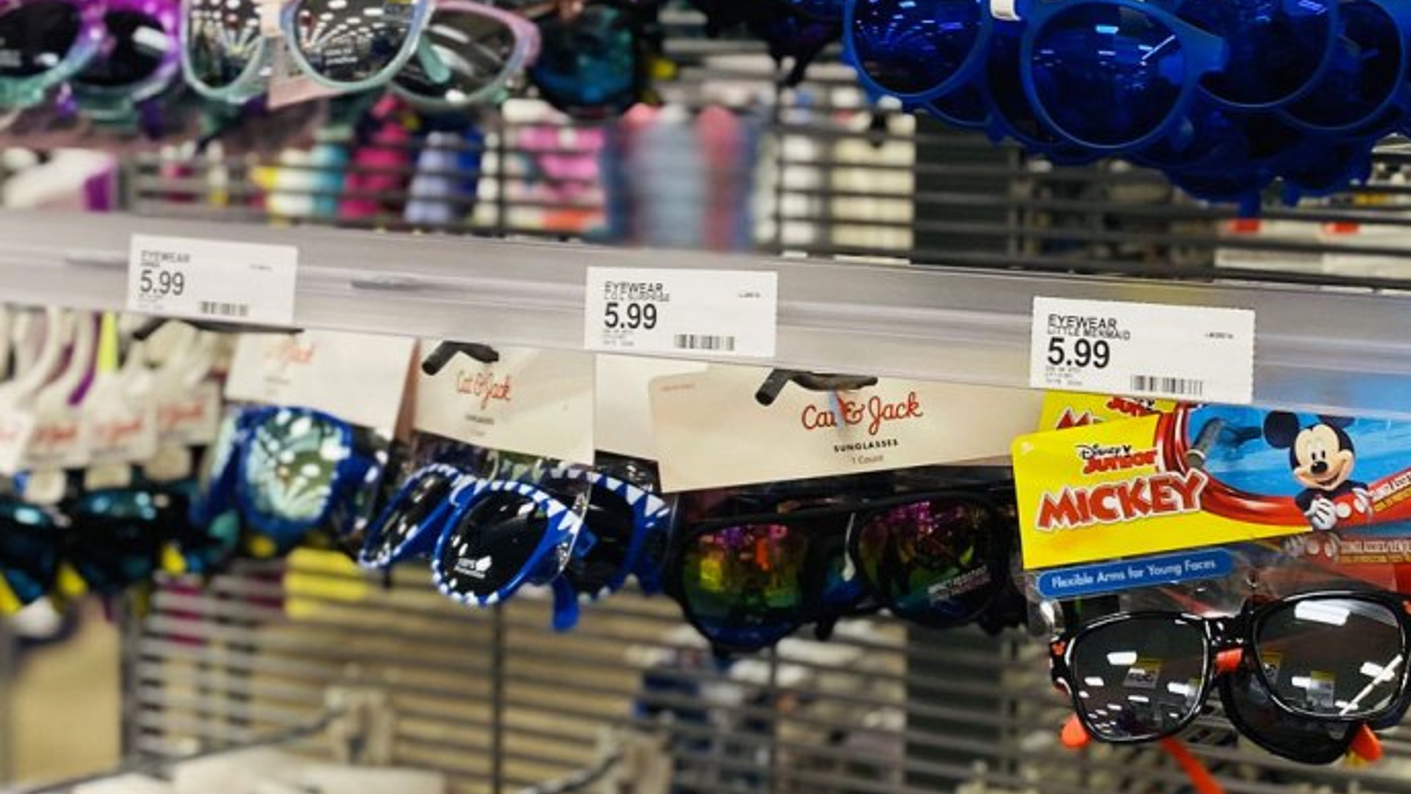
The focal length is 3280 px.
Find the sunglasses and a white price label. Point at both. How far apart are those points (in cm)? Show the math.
Sunglasses: pixel (1254, 645), depth ≈ 101.9 cm
White price label: pixel (1143, 349), depth ≈ 99.2 cm
Gap in the image plane ≈ 10.1 cm
Depth gap = 101.9 - 99.2 = 2.7 cm
Straight-line distance = √(gap in the image plane² + depth gap²) = √(10.1² + 2.7²) = 10.5 cm
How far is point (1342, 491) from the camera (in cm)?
101.8
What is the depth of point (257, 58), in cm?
122.9
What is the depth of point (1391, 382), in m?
0.964
